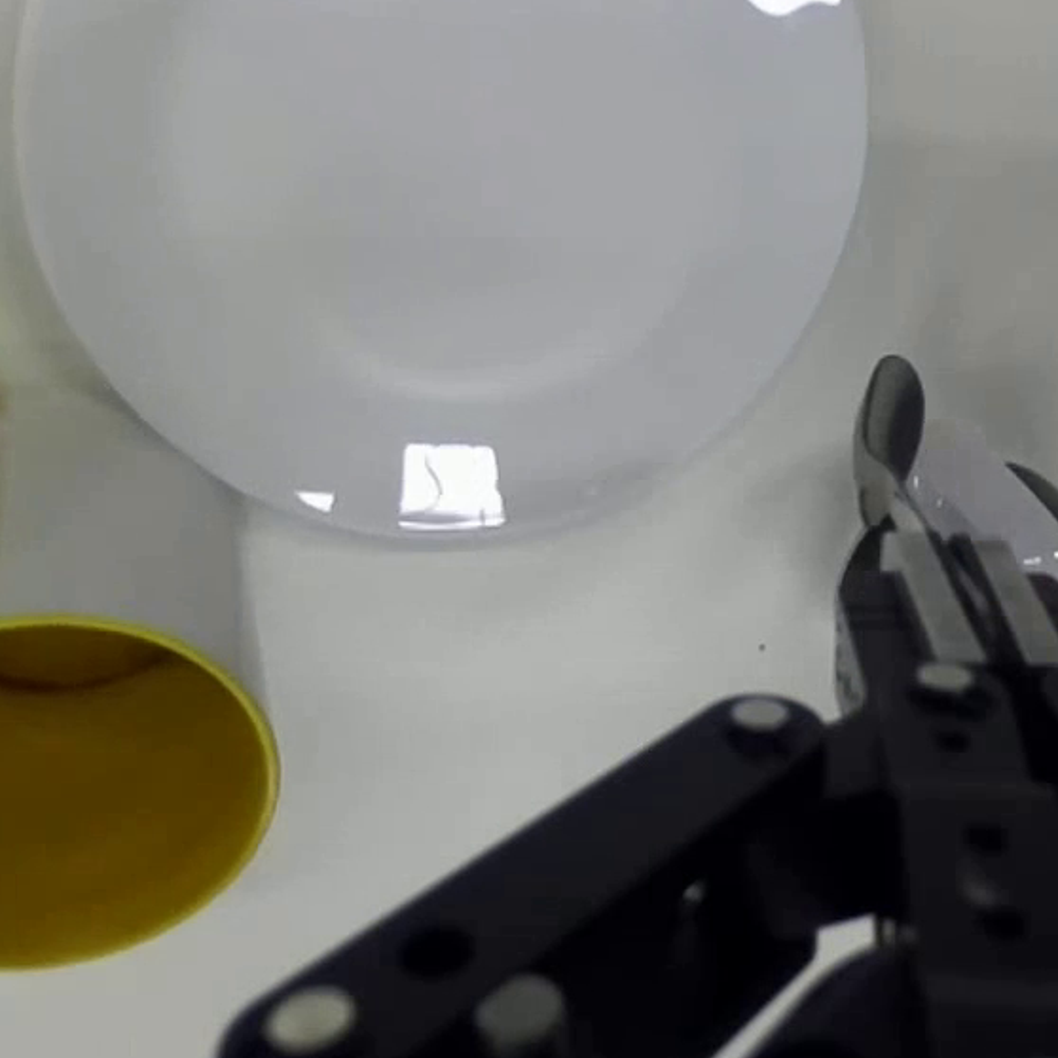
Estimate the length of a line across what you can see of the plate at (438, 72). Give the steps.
True size ≈ 18.9 cm
Edge pixels: (18, 160), (861, 160)
Size in pixels = 861 - 18 = 843 px
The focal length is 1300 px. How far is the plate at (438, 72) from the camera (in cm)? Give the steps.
Depth = focal length * true size / size in pixels = 1300 * 18.9 / 843 = 29.1 cm
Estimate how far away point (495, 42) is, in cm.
29.4
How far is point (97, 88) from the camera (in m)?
0.262
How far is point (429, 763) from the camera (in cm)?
38.9
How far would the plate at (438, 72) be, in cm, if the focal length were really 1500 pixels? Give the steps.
Depth = focal length * true size / size in pixels = 1500 * 18.9 / 843 = 33.6 cm
